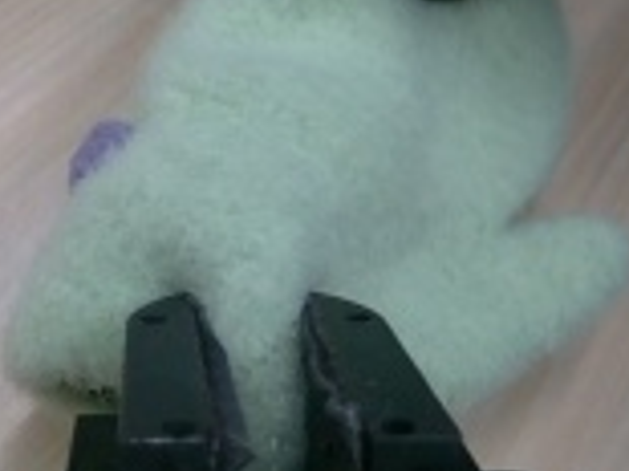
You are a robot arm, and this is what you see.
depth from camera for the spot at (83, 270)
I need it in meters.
0.093 meters
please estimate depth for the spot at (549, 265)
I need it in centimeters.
13.9 centimeters
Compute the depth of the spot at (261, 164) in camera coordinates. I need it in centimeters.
10.4 centimeters
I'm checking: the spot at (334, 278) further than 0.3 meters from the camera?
No
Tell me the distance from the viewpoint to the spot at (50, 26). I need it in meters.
0.167 meters
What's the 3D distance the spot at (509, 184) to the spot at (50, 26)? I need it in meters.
0.089 meters
